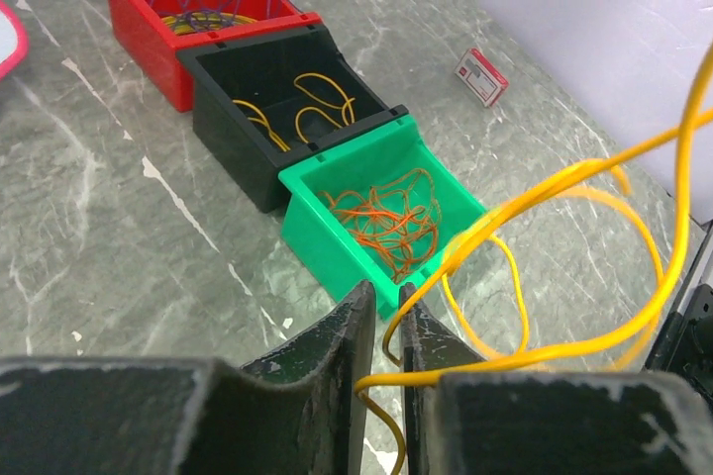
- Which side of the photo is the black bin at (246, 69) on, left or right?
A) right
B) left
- B
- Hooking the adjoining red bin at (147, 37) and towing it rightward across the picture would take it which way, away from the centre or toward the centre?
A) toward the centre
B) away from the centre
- A
